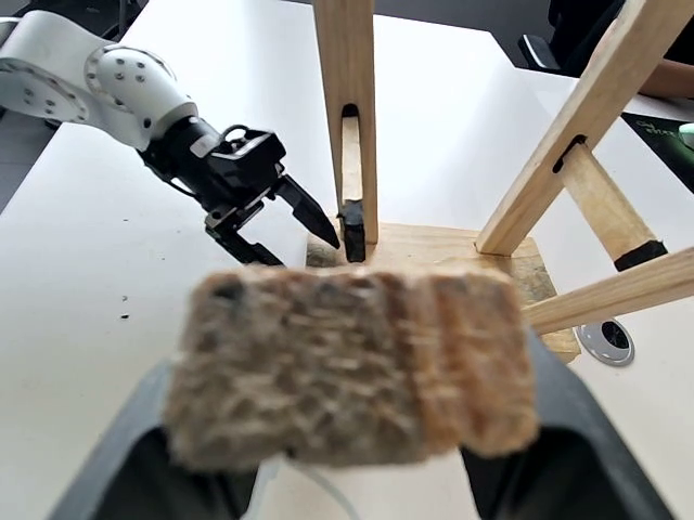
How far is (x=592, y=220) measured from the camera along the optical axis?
208 mm

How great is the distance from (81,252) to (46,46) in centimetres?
15.4

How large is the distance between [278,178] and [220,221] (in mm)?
56

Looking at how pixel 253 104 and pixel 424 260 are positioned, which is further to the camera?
pixel 253 104

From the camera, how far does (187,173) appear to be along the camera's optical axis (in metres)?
0.248

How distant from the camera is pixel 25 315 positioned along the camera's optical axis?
0.248 metres

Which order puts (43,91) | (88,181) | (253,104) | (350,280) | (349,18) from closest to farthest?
(350,280)
(349,18)
(43,91)
(88,181)
(253,104)

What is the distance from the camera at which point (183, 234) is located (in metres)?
0.309

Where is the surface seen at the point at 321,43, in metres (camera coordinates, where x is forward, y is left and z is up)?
(0.180, 0.017, 0.127)

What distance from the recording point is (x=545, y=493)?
0.055m

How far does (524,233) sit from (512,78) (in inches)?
17.89

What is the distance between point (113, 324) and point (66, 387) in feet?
0.164

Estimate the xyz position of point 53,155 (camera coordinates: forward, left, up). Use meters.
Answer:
(0.340, 0.310, 0.126)

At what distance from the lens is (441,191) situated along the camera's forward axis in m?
0.400

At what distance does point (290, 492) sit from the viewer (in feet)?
0.690

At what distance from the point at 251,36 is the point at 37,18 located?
1.378ft

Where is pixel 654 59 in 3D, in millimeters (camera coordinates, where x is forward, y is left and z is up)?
(184, -174, 125)

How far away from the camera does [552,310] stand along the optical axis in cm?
20.5

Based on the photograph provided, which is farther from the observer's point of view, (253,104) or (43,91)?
(253,104)

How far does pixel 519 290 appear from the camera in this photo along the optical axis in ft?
1.069

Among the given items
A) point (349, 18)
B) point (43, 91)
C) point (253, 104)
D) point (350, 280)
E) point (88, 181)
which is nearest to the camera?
point (350, 280)

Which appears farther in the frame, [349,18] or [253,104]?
[253,104]

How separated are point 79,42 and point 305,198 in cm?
18.2
